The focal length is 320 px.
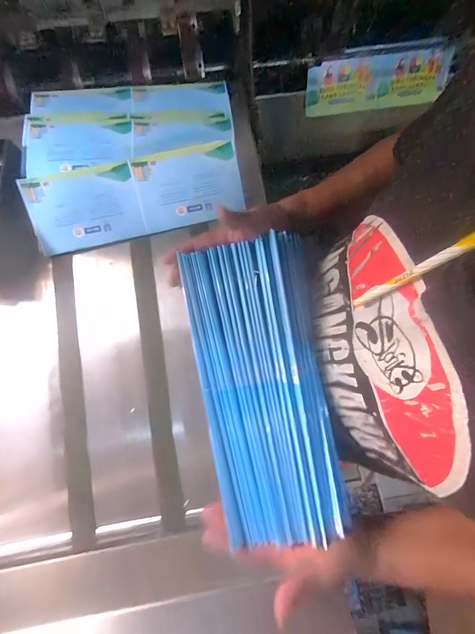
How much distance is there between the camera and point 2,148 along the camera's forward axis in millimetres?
469

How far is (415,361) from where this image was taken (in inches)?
8.75

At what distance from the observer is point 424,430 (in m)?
0.22

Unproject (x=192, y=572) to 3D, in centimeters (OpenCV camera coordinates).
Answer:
(-6.2, 35.2, 44.0)

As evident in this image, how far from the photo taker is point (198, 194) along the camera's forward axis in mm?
480

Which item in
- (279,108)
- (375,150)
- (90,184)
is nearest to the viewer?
(375,150)

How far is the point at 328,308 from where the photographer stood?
33.3 centimetres

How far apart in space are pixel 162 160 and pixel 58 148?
6.16 inches

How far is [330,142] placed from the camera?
2.458 feet

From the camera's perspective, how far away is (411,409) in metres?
0.23

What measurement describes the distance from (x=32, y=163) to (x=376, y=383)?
535mm

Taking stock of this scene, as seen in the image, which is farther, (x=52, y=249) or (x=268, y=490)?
(x=52, y=249)

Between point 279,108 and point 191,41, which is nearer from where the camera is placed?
point 191,41

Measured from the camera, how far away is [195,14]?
1.566 ft

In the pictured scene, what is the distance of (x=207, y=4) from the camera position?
18.73 inches

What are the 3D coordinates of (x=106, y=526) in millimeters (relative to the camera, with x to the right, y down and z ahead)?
(-172, 275, 420)

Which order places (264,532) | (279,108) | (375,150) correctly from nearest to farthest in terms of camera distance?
(264,532) < (375,150) < (279,108)

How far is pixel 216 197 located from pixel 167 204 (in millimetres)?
74

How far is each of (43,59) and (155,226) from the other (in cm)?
31.3

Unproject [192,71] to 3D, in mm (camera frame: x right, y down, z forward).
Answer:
(-76, -417, 545)

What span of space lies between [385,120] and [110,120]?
602 mm

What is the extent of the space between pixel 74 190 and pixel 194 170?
174 millimetres

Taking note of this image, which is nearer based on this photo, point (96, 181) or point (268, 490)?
point (268, 490)
